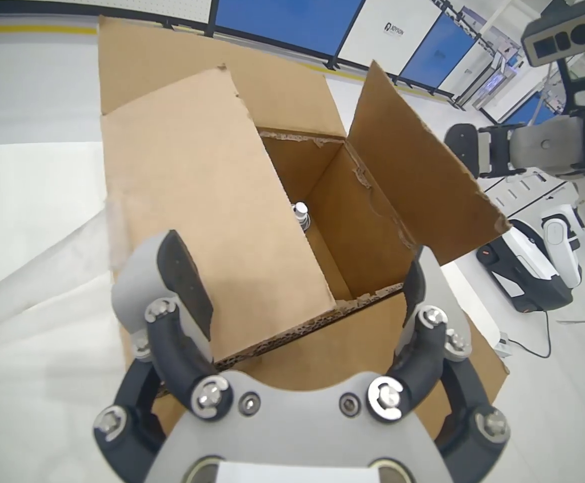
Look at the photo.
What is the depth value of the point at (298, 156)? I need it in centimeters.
approx. 34.6 centimeters
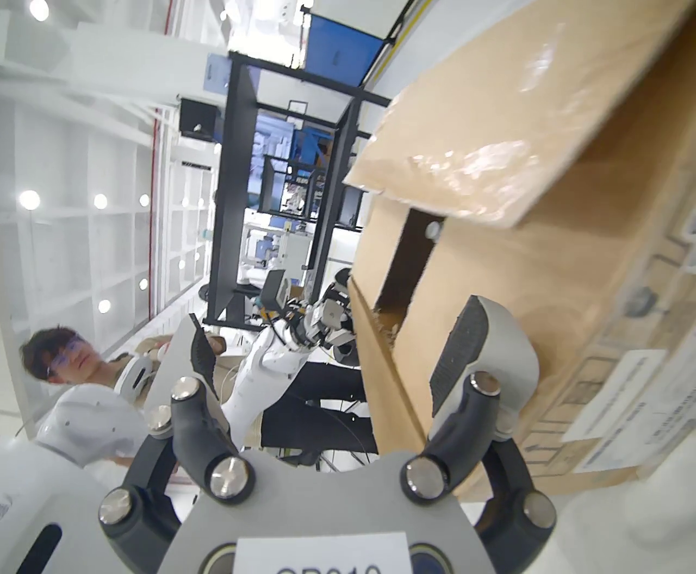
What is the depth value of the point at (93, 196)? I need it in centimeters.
approx. 353.3 centimeters
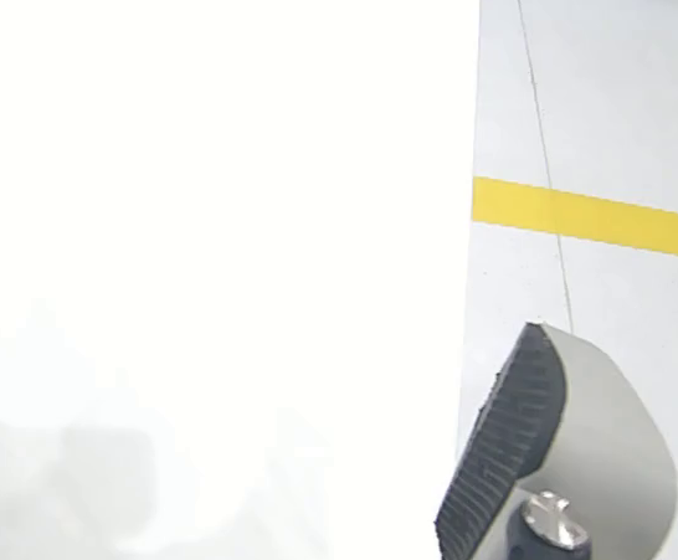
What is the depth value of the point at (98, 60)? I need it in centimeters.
approx. 28.0 centimeters
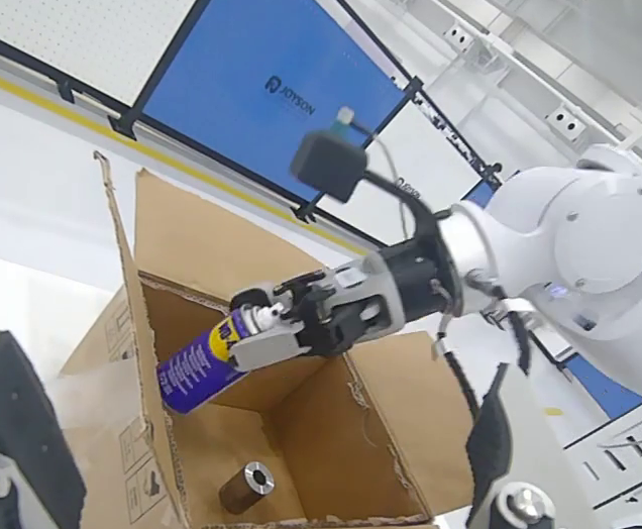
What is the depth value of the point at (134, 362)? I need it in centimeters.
approx. 35.3 centimeters
